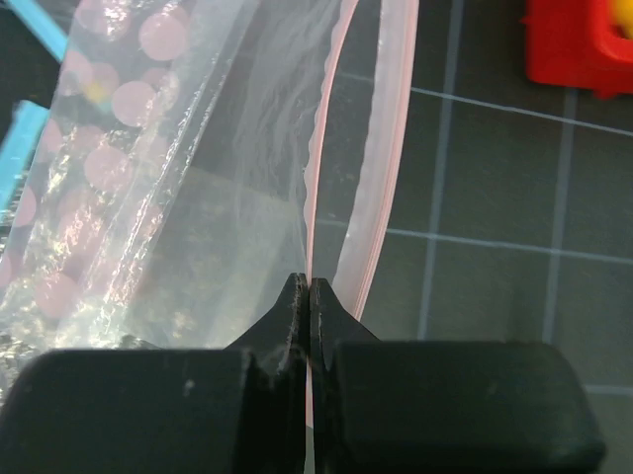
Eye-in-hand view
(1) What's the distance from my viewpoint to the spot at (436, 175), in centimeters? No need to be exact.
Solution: It's about 28 cm away.
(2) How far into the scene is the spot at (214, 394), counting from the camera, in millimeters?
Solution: About 32 mm from the camera.
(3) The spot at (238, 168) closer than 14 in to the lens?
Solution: yes
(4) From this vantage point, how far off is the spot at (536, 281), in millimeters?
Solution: Roughly 293 mm.
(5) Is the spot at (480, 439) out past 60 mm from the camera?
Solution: no
